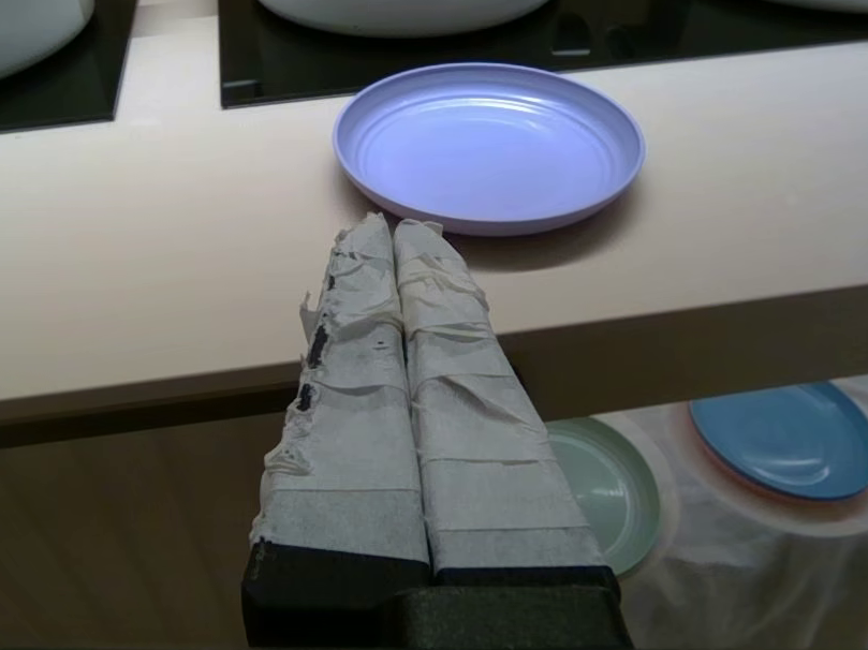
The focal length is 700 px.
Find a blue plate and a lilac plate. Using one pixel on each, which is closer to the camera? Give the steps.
Blue plate: pixel (792, 434), depth ≈ 76.5 cm
Lilac plate: pixel (487, 147), depth ≈ 47.9 cm
Compare the depths: 47.9 < 76.5
Answer: lilac plate
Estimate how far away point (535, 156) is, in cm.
46.7
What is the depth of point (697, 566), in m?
0.677
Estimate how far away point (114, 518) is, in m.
0.421
